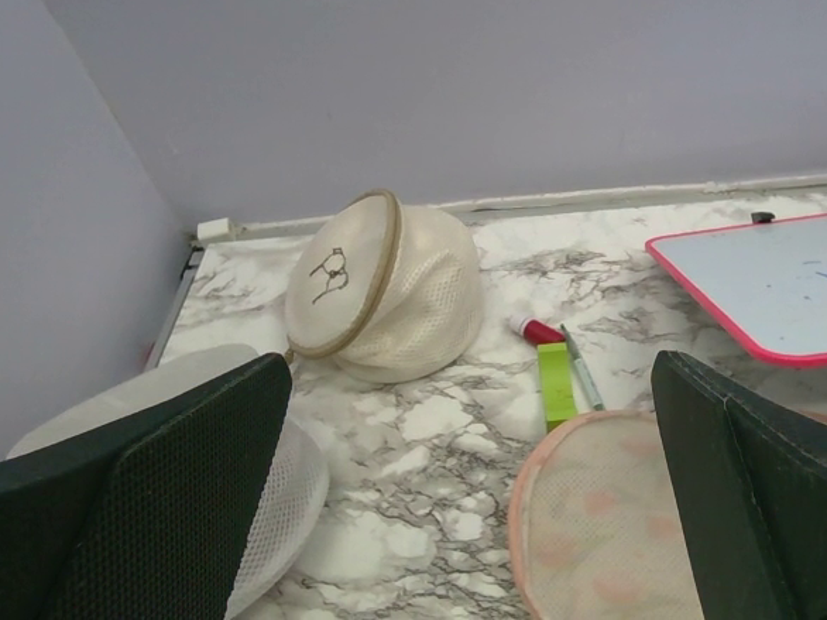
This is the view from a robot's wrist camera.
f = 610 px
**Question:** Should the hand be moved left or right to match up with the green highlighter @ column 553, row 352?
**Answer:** right

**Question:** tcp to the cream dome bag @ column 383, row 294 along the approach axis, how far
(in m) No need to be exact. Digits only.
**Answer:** 0.22

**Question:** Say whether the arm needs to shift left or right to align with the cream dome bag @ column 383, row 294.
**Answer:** left

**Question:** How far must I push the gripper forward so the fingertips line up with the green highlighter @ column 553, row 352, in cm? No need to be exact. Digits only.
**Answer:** 21

